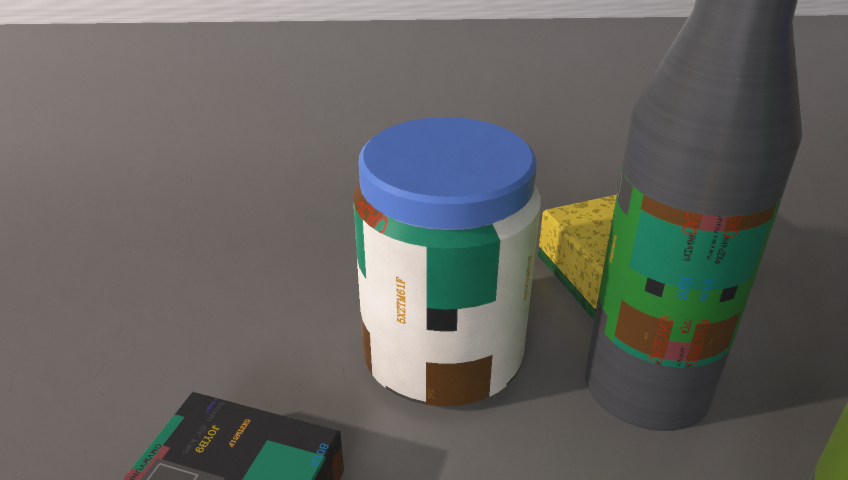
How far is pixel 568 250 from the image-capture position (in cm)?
38.9

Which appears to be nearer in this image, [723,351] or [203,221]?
[723,351]

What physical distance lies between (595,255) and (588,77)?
0.337m

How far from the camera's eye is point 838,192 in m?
0.489

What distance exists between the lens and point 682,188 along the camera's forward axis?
9.88 inches

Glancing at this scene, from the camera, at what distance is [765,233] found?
0.870 feet

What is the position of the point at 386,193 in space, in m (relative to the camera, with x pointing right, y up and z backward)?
(-0.014, 0.018, -0.271)

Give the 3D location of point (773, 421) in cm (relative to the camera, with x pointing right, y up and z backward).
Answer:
(16.0, -8.3, -32.2)

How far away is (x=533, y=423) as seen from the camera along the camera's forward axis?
0.321 m

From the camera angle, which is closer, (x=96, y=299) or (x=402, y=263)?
(x=402, y=263)

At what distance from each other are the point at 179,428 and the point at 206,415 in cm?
1.1

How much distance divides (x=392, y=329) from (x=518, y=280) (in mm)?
58

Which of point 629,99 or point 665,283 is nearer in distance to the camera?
point 665,283

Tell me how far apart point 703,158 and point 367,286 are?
5.71 inches

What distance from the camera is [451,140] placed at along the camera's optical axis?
0.991 ft

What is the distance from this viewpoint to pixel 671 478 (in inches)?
11.68

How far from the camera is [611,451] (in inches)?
12.13

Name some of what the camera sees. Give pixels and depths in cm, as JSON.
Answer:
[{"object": "jar", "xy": [445, 257], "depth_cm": 27.4}]
